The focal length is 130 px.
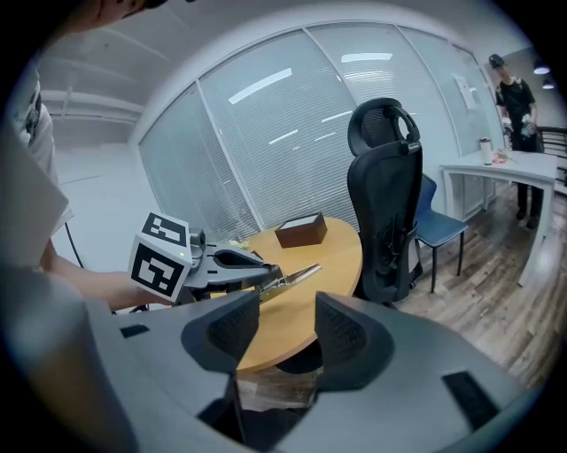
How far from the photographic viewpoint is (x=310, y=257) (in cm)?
46.8

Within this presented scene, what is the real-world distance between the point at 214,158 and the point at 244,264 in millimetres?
1153

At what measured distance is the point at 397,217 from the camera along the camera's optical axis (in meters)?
0.488

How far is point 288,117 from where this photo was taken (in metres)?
0.833

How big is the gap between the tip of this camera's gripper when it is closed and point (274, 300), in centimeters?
27.3

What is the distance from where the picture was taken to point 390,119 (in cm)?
29.2

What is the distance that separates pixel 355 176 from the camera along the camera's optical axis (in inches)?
11.65

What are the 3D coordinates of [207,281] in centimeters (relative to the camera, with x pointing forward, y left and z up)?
(14.4, 9.7, -6.9)

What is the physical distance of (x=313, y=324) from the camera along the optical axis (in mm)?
227

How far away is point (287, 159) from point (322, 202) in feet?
1.378

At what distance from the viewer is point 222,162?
1.008m

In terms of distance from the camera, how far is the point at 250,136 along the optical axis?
0.913 m

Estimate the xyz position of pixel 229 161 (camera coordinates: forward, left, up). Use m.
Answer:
(0.982, 0.465, 0.528)

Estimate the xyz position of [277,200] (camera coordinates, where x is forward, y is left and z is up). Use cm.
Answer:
(106.1, 7.3, 20.7)

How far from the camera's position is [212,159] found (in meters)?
1.008

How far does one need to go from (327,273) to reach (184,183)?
1.466 meters

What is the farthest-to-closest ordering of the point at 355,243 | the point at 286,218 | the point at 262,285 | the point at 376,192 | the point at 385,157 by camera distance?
1. the point at 286,218
2. the point at 355,243
3. the point at 376,192
4. the point at 385,157
5. the point at 262,285

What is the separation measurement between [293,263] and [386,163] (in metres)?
0.443

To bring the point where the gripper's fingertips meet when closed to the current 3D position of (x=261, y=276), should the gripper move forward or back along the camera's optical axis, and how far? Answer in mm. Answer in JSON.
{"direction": "forward", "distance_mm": 87}

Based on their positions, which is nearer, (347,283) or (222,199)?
(347,283)

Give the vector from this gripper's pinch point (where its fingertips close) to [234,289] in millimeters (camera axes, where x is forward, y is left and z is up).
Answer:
(66, 68, -38)

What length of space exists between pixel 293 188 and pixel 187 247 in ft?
3.126

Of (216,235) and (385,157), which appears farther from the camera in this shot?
(216,235)

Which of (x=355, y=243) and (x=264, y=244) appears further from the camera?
(x=264, y=244)

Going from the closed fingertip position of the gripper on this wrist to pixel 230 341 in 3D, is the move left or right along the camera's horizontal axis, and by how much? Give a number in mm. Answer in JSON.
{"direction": "left", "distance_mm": 25}

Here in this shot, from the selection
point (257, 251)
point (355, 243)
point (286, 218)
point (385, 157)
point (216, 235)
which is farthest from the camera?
point (216, 235)

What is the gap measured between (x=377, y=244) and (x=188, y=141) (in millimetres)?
1619
